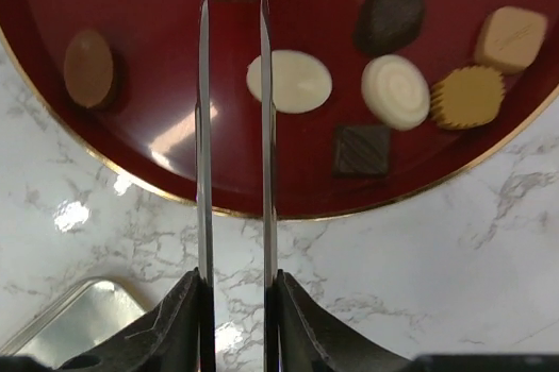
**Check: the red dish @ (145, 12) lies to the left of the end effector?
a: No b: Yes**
b

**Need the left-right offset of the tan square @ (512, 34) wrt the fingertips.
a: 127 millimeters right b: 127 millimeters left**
a

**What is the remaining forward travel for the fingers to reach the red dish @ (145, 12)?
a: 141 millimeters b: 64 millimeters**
a

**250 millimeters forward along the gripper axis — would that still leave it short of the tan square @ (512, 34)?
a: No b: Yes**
a

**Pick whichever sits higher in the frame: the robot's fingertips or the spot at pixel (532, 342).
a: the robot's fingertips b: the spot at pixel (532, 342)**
a

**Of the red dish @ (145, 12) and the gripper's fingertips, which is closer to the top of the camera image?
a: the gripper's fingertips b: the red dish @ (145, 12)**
b

